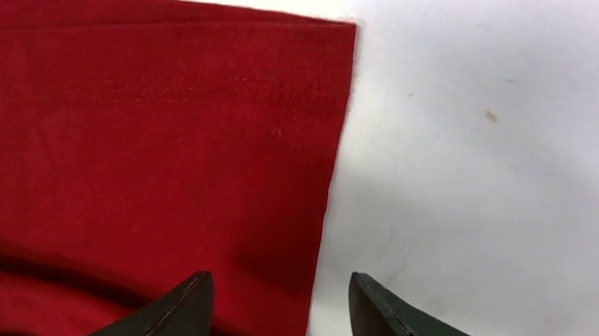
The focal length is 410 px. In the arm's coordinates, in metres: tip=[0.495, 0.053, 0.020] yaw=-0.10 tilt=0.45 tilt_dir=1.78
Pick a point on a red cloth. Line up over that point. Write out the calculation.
Red cloth: pixel (147, 140)
Going straight down, the gripper lands at: (284, 263)
Gap right in the image ≈ -0.049 m
Gap up in the image ≈ 0.048 m
Image right, in the arm's axes = (cos(yaw), sin(yaw)) = (cos(-0.10), sin(-0.10)) = (0.995, -0.100)
Image up, in the arm's axes = (-sin(yaw), cos(yaw)) = (0.100, 0.995)
Move = gap right × image right + gap up × image up = -0.049 × (0.995, -0.100) + 0.048 × (0.100, 0.995) = (-0.044, 0.053) m
New position = tip + move = (0.495, 0.053) + (-0.044, 0.053) = (0.451, 0.106) m
Distance to move = √((-0.044)² + 0.053²) = 0.069 m
Already lined up (within 0.02 m)? 0.069 ≥ 0.02, so no
